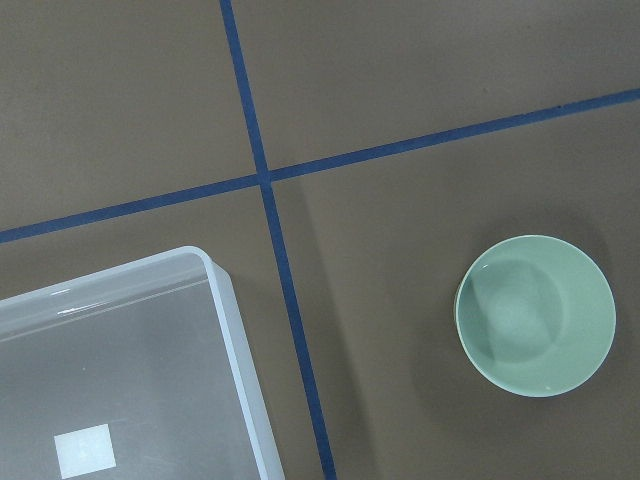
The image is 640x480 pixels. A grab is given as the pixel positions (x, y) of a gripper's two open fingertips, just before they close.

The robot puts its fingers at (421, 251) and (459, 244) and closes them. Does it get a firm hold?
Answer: No

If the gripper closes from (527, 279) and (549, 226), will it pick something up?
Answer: Yes

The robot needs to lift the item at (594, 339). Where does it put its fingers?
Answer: [[514, 401], [518, 357]]

